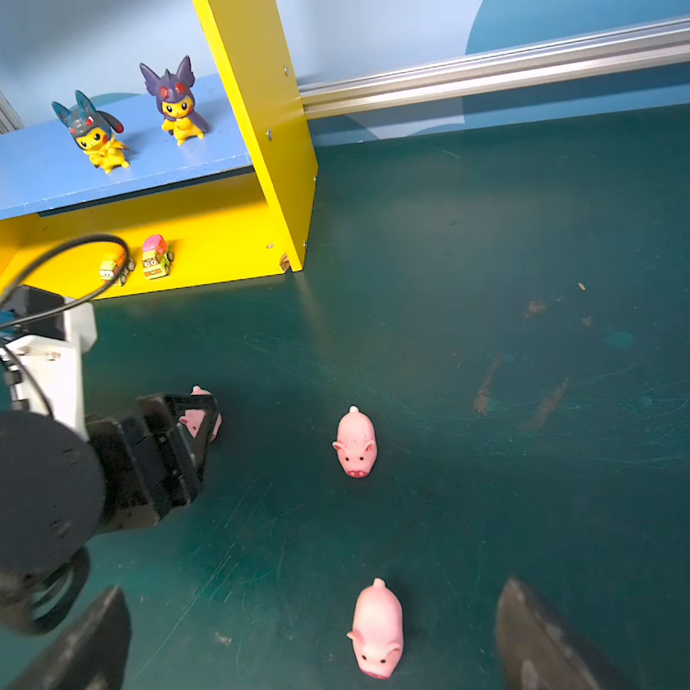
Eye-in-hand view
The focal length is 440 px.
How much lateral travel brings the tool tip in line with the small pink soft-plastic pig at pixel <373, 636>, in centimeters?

Maybe 4.5 cm to the right.

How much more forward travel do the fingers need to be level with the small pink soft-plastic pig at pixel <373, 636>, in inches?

Around 4.4 in to go.

